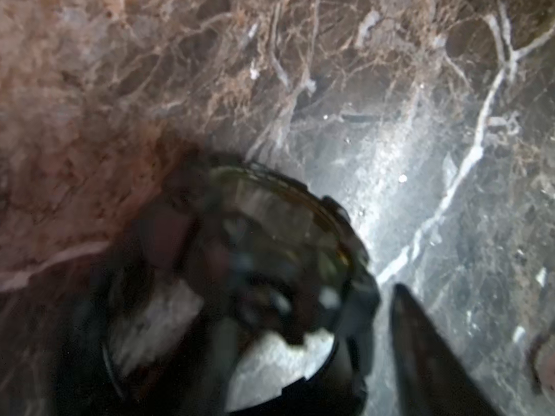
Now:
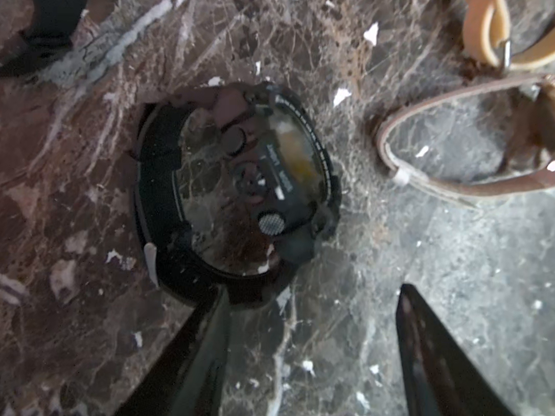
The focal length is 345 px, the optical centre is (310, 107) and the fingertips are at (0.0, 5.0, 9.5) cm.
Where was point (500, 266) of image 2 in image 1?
out of view
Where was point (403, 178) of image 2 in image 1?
out of view
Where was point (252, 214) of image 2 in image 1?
out of view
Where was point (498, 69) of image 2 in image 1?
out of view
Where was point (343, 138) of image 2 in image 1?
[516, 370]
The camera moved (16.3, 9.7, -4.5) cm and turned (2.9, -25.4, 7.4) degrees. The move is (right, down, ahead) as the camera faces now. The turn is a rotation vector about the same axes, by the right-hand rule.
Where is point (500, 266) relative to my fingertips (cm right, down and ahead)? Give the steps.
Same point in image 1: out of view, so can't triangulate
Depth ~ 14.0 cm
Right of the camera ~ 7.7 cm
Down from the camera ~ 6.1 cm
From the fingertips = (right, down, depth) - fingertips = (7.7, 6.1, 14.0) - (0.0, 5.0, 9.5) = (7.7, 1.1, 4.5) cm
Between the fingers? no
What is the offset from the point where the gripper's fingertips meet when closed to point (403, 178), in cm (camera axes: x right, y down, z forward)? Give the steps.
Same point in image 1: out of view, so can't triangulate
Depth ~ 12.7 cm
Right of the camera ~ 3.4 cm
Down from the camera ~ 2.4 cm
From the fingertips = (right, down, depth) - fingertips = (3.4, 2.4, 12.7) - (0.0, 5.0, 9.5) = (3.4, -2.6, 3.2) cm
Between the fingers? no
